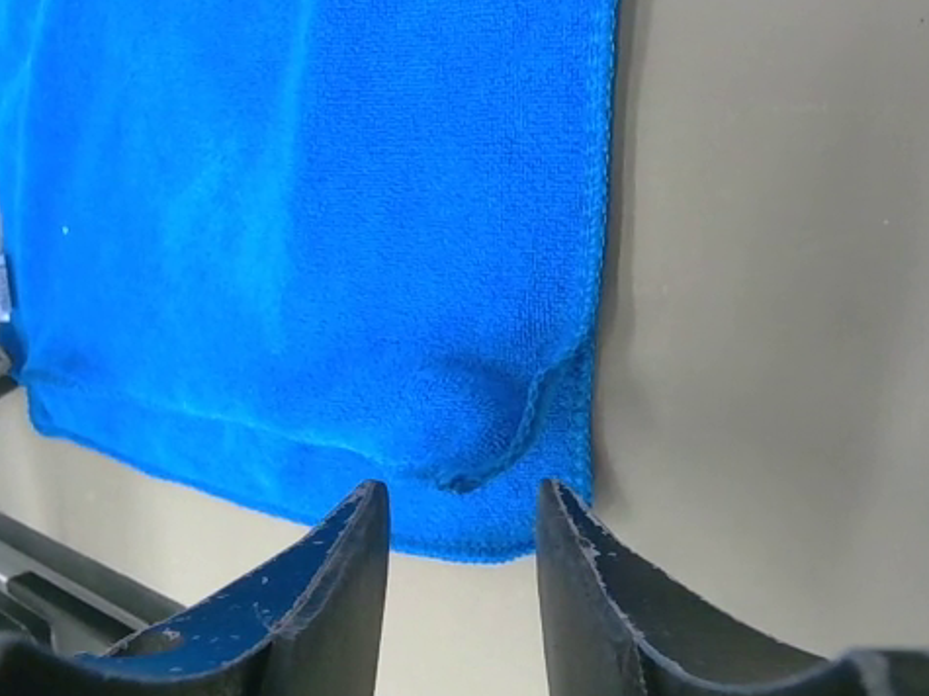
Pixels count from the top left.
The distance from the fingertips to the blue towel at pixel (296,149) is 12 centimeters.
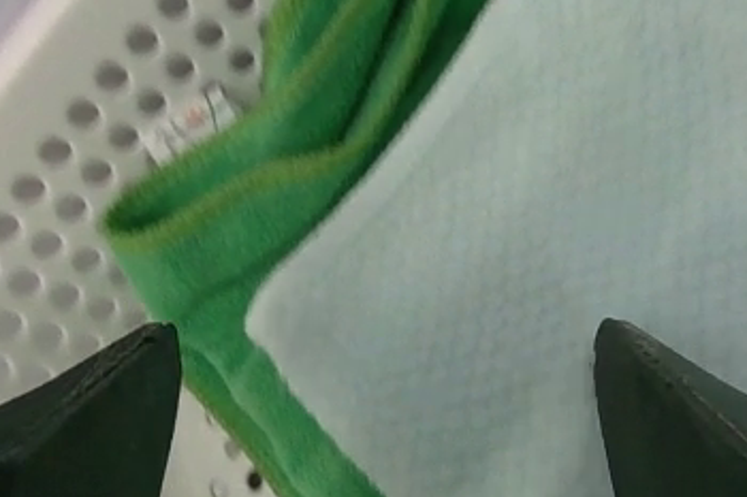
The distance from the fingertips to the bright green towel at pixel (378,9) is 8 centimeters.
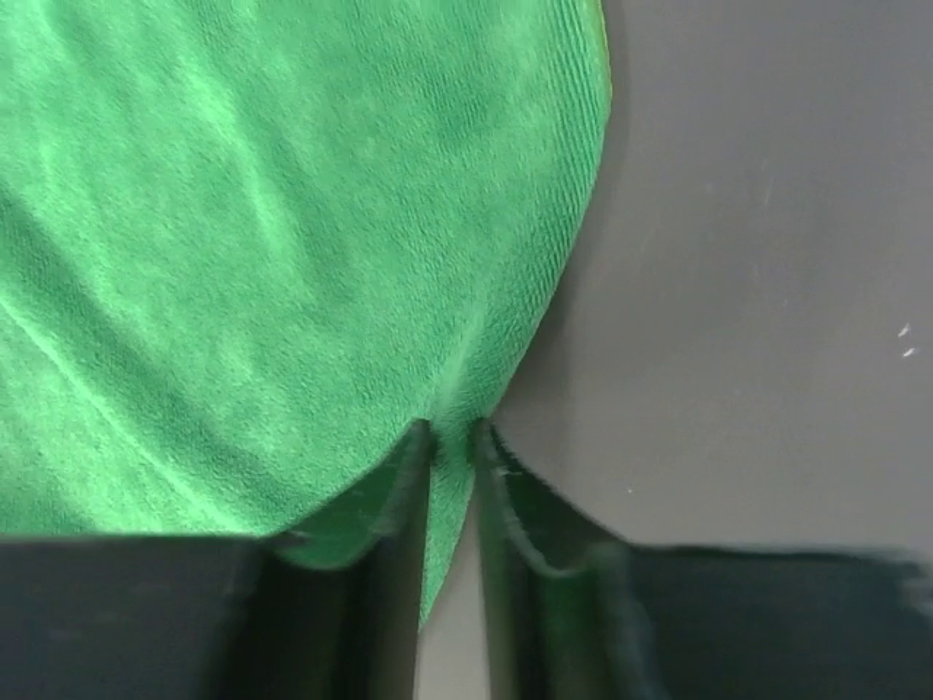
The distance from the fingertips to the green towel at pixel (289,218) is 7 centimeters.
